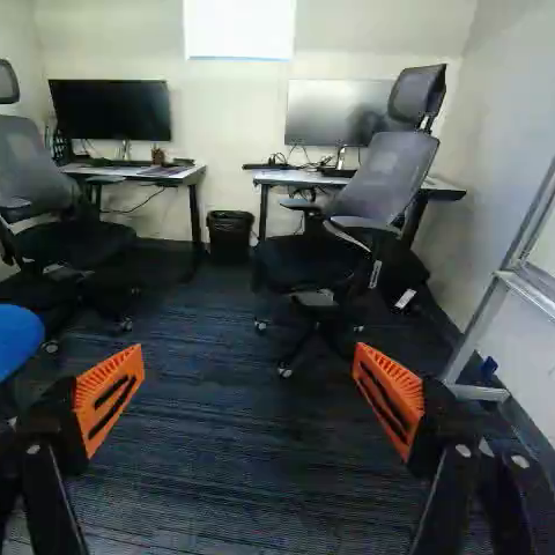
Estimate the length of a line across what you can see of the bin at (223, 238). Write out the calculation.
Actual size: about 31.7 cm
Opposite edges: (209, 238), (249, 238)
Size in pixels = 249 - 209 = 40 px
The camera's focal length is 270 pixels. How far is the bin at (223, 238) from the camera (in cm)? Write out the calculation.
Distance from the camera = focal length * actual size / size in pixels = 270 * 31.7 / 40 = 214.0 cm
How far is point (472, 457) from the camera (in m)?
0.099
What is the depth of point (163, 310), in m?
1.736
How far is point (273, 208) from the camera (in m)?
2.249
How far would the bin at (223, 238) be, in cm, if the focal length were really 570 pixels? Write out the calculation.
Distance from the camera = focal length * actual size / size in pixels = 570 * 31.7 / 40 = 451.7 cm
